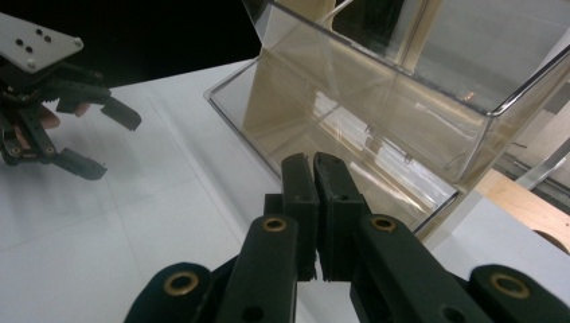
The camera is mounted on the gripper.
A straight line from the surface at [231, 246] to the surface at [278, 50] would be 8.2 inches long.
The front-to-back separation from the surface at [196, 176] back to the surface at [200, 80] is 6.2 inches.
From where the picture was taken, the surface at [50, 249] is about 10.8 inches away.
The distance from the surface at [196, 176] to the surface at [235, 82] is 4.8 inches.
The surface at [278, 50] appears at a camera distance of 12.1 inches.
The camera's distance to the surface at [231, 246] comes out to 11.6 inches.
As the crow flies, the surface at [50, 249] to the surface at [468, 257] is 16.5 inches.
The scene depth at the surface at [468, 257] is 12.2 inches.
